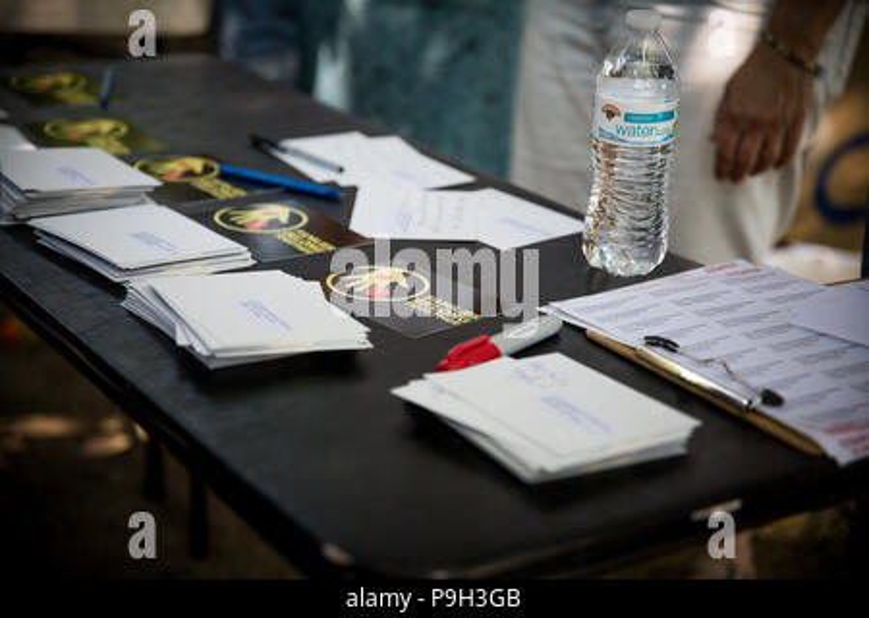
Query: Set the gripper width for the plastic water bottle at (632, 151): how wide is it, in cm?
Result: about 6.8 cm
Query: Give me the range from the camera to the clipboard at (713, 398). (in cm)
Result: about 94.1 cm
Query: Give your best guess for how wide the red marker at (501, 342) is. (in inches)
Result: about 0.6 in
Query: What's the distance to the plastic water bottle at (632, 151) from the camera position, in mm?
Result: about 1251 mm
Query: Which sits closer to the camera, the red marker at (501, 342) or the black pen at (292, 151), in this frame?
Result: the red marker
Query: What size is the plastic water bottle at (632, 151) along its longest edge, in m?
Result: about 0.227 m
